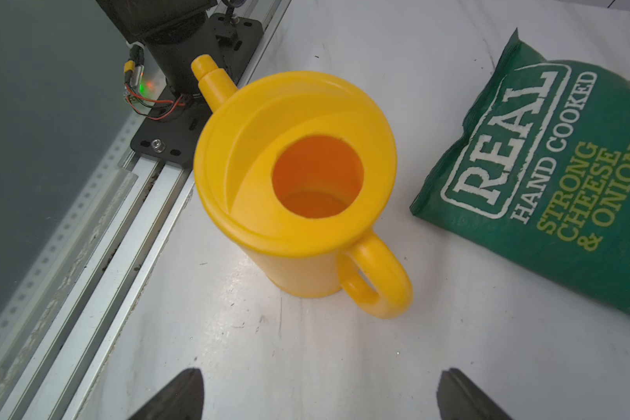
According to the wrist camera, the yellow-orange watering can @ 297,153 sits relative to the claw's center line at six centimetres up.
For alignment with the yellow-orange watering can @ 297,153, the direction of travel is left.
The approach-axis offset between the TCP and the yellow-orange watering can @ 297,153 is seven centimetres.
